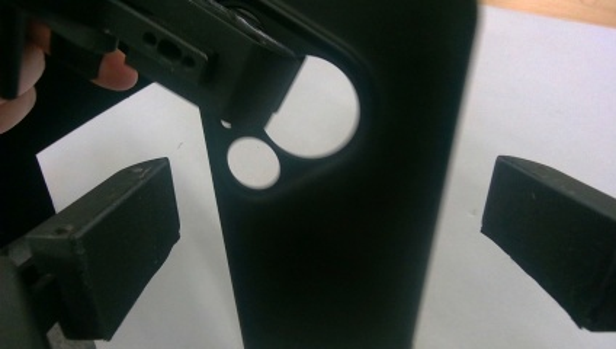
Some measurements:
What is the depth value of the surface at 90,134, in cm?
Maybe 38 cm.
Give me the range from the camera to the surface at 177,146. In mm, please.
Maybe 327 mm.
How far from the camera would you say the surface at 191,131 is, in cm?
Somewhere near 34 cm.
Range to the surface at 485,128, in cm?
Roughly 26 cm.
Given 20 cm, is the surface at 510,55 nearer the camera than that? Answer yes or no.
No
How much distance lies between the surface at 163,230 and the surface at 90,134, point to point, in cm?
My estimate is 38 cm.
